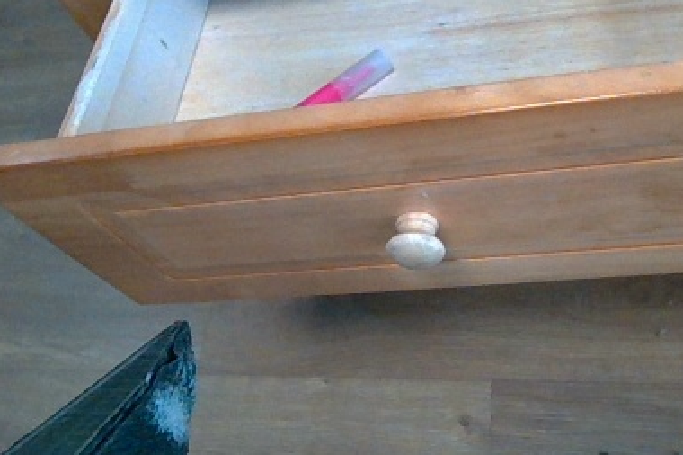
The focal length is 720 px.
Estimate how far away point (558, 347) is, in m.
0.61
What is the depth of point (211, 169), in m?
0.29
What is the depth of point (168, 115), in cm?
43.4
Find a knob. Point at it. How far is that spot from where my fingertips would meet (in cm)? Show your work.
Where the fingertips would meet: pixel (470, 340), depth ≈ 10.0 cm
Knob: pixel (416, 247), depth ≈ 30.0 cm
Ahead = object depth − fingertip depth = 30.0 − 10.0 = 20.0 cm
Right of the fingertips ≈ -0.7 cm
Down from the fingertips ≈ 0.6 cm
Distance = √(ahead² + right² + down²) = √(20.0² + (-0.7)² + 0.6²) = 20.0 cm
